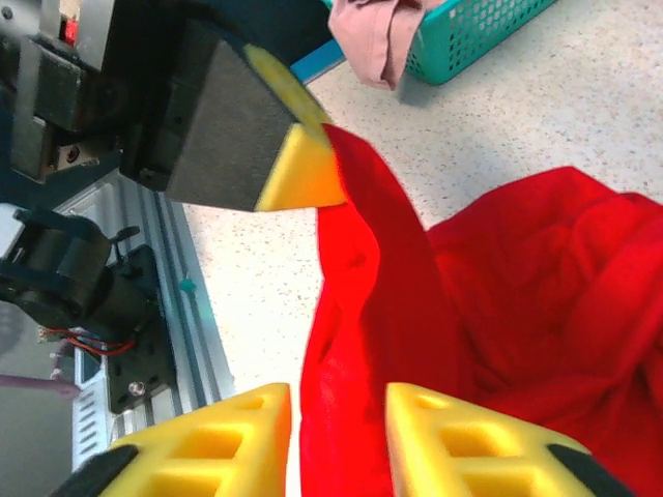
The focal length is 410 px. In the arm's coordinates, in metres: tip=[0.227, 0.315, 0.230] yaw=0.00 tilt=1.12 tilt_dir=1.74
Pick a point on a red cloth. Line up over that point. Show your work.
Red cloth: pixel (519, 310)
Spot straight below the gripper: (452, 494)
Error right in the image ≈ 0.067 m
Error up in the image ≈ 0.105 m
Image right, in the arm's axes = (cos(yaw), sin(yaw)) = (cos(0.00), sin(0.00)) = (1.000, 0.000)
Image up, in the arm's axes = (-sin(yaw), cos(yaw)) = (0.000, 1.000)
Move = error right × image right + error up × image up = 0.067 × (1.000, 0.000) + 0.105 × (0.000, 1.000) = (0.067, 0.105) m
Goal = tip + move = (0.227, 0.315) + (0.067, 0.105) = (0.294, 0.420) m
Length of the move = √(0.067² + 0.105²) = 0.125 m
Lined up before the move (within 0.02 m)? 0.125 ≥ 0.02, so no
